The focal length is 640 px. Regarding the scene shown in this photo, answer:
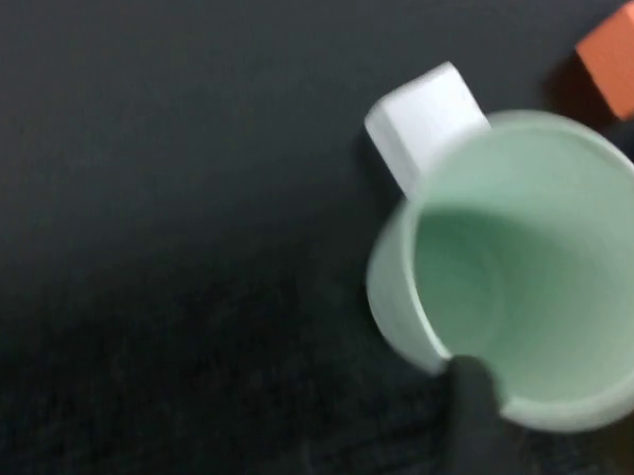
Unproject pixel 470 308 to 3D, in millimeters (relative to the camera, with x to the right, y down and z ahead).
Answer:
(59, 28, 248)

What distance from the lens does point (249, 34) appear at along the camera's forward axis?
28.5 centimetres

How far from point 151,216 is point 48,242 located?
3.9 cm

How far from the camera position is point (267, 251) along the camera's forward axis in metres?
0.26

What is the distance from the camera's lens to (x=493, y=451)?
7.8 centimetres

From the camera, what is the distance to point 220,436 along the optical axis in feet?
0.79

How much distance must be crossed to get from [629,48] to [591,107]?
0.04m

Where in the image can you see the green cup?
[513, 266]

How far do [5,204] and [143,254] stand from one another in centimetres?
5.5

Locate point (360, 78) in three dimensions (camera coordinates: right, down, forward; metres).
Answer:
(0.020, -0.071, 0.288)

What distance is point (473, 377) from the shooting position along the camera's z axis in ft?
0.34

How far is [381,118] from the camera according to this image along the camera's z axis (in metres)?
0.27

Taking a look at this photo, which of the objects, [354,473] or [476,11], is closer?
[354,473]

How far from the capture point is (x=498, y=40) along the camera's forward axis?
1.002 ft

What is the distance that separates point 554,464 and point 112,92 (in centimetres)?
23.4

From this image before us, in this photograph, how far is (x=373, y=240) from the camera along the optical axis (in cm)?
27.0

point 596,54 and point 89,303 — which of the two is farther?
point 596,54
